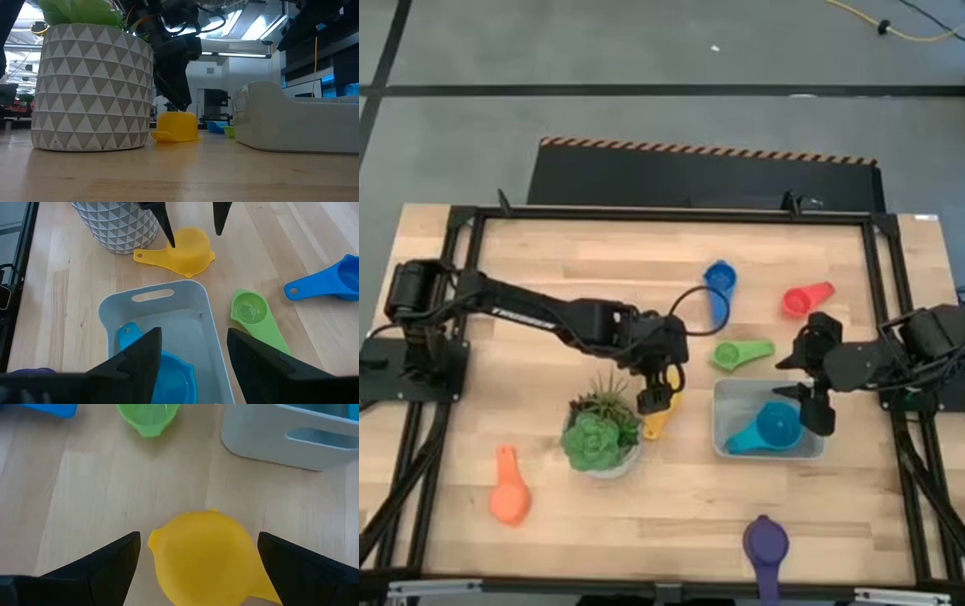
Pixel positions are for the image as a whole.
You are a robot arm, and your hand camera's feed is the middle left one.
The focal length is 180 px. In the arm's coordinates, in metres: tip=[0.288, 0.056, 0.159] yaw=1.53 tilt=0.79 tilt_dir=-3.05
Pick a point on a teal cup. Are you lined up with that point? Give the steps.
Teal cup: at (168, 376)
Spot straight below the gripper: (203, 364)
Error right in the picture ≈ -0.050 m
Error up in the picture ≈ -0.017 m
Picture right, in the arm's axes = (cos(yaw), sin(yaw)) = (cos(1.53), sin(1.53)) = (0.041, 0.999)
Picture up, in the arm's axes = (-sin(yaw), cos(yaw)) = (-0.999, 0.041)
Move = error right · picture right + error up · picture up = -0.050 · (0.041, 0.999) + (-0.017) · (-0.999, 0.041) = (0.015, -0.051) m
Goal = tip + move = (0.288, 0.056) + (0.015, -0.051) = (0.303, 0.005) m
Distance to move = √(0.015² + (-0.051)²) = 0.053 m
Lined up (within 0.02 m)? 0.053 ≥ 0.02, so no
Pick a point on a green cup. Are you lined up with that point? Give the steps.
Green cup: at (255, 316)
Spot straight below the gripper: (203, 364)
Error right in the picture ≈ 0.081 m
Error up in the picture ≈ 0.066 m
Picture right, in the arm's axes = (cos(yaw), sin(yaw)) = (cos(1.53), sin(1.53)) = (0.041, 0.999)
Picture up, in the arm's axes = (-sin(yaw), cos(yaw)) = (-0.999, 0.041)
Move = error right · picture right + error up · picture up = 0.081 · (0.041, 0.999) + 0.066 · (-0.999, 0.041) = (-0.063, 0.084) m
Goal = tip + move = (0.288, 0.056) + (-0.063, 0.084) = (0.225, 0.140) m
Distance to move = √((-0.063)² + 0.084²) = 0.105 m
Lined up (within 0.02 m)? 0.105 ≥ 0.02, so no
